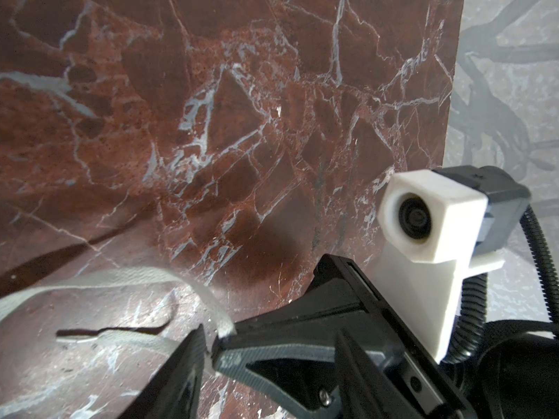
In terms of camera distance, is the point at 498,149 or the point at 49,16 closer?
the point at 49,16

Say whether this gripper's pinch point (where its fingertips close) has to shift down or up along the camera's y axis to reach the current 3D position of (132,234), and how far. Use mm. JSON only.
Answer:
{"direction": "up", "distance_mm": 38}

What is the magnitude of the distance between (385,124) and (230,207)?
20.6 centimetres

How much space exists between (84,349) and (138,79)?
13.5 centimetres

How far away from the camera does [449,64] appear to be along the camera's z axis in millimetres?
343

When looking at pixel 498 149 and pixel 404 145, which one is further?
pixel 498 149

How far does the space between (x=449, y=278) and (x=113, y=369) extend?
18.4 centimetres

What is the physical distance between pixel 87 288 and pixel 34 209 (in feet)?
0.14

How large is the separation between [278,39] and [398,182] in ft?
0.39

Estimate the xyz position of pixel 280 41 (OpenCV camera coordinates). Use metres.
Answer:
(0.000, -0.107, 0.159)

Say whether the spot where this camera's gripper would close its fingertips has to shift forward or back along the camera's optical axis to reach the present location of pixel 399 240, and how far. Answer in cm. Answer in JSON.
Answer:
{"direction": "forward", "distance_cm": 2.3}

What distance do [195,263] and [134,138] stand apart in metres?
0.08

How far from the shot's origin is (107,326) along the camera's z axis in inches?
5.00

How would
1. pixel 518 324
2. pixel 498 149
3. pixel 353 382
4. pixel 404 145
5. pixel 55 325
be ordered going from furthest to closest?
pixel 498 149 > pixel 404 145 > pixel 518 324 > pixel 55 325 > pixel 353 382

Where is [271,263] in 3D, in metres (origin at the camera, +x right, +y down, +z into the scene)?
(-0.007, 0.042, 0.199)

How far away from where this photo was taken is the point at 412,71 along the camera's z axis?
281mm

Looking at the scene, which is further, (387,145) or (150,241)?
(387,145)

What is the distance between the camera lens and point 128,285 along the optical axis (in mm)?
130

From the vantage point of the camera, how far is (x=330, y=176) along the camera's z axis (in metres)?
0.23

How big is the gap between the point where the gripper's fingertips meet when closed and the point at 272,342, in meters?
0.02

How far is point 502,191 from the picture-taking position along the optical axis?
0.09 metres

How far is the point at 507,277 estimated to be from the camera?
45.9cm

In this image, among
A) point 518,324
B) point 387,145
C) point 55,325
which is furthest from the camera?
point 387,145

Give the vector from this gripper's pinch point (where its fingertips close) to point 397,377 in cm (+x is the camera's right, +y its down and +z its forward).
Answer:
(6.4, 2.9, 2.8)

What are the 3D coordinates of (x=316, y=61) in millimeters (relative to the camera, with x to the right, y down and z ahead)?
(28, -107, 184)

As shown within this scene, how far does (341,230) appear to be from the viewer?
0.26 metres

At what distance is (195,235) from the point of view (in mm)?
150
